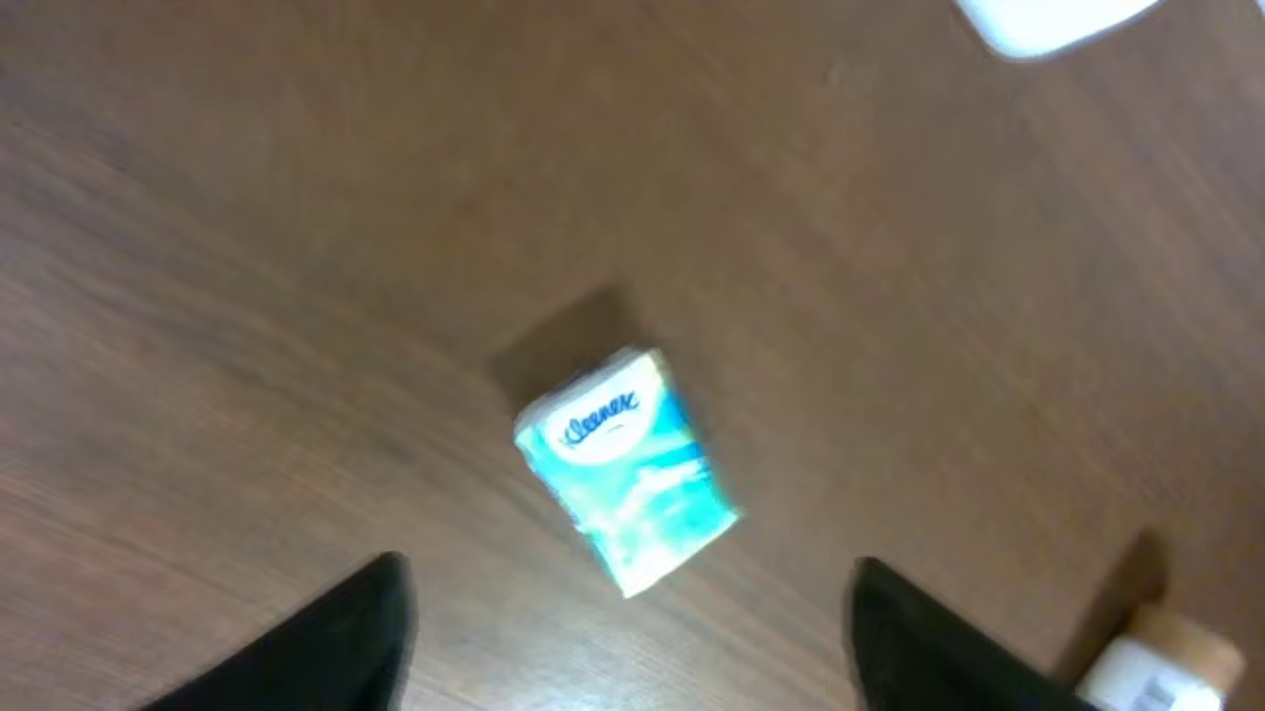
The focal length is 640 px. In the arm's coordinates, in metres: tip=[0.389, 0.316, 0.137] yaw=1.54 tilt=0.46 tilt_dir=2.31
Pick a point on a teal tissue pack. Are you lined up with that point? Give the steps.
Teal tissue pack: pixel (603, 435)
Going straight down, the gripper lands at: (494, 405)
Error right in the picture ≈ 0.029 m
Error up in the picture ≈ -0.004 m
Picture right, in the arm's axes = (cos(yaw), sin(yaw)) = (cos(1.54), sin(1.54)) = (0.031, 1.000)
Picture up, in the arm's axes = (-sin(yaw), cos(yaw)) = (-1.000, 0.031)
Move = error right × picture right + error up × picture up = 0.029 × (0.031, 1.000) + (-0.004) × (-1.000, 0.031) = (0.005, 0.029) m
Target = tip + move = (0.389, 0.316) + (0.005, 0.029) = (0.394, 0.345) m
Distance to move = √(0.005² + 0.029²) = 0.029 m
Lined up (within 0.02 m)? 0.029 ≥ 0.02, so no
